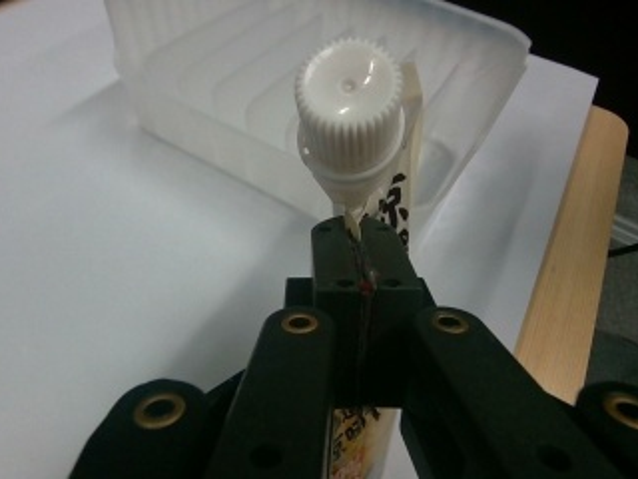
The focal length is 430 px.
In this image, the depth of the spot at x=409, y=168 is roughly 11.4 centimeters.
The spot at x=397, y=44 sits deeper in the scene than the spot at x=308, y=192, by 5.5 centimeters.
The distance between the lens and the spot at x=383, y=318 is 8.0 centimeters.
